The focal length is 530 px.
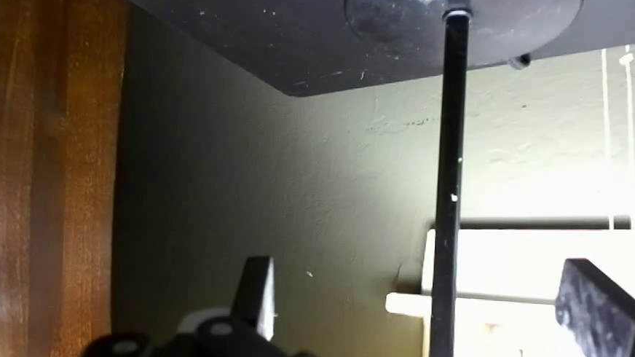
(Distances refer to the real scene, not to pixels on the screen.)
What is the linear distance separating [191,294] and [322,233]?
23.5cm

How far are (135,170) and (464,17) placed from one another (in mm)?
654

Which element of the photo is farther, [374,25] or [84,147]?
[84,147]

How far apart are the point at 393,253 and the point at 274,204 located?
173 millimetres

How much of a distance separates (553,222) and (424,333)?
15.5cm

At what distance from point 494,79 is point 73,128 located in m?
0.371

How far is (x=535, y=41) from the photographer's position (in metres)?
0.287

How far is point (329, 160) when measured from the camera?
60.2 centimetres

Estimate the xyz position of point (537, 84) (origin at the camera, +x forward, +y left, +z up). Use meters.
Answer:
(0.468, -0.189, 0.081)

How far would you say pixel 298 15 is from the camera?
34.9 cm

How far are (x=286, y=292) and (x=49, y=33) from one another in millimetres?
358

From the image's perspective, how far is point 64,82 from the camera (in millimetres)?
454

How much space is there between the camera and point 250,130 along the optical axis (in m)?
0.676

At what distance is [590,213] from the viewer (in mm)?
431

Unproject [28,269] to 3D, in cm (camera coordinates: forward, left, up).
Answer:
(41.5, 22.8, -7.2)

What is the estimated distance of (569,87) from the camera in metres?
0.452

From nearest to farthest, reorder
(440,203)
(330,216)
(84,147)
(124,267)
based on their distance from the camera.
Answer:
1. (440,203)
2. (84,147)
3. (330,216)
4. (124,267)

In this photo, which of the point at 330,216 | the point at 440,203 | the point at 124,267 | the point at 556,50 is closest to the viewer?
the point at 440,203

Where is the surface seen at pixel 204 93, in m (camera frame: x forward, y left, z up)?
(0.730, 0.153, 0.114)

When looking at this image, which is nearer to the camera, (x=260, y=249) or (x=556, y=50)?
(x=556, y=50)

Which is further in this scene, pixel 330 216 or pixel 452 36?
pixel 330 216

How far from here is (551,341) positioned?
45.4 cm

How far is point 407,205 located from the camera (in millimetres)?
537
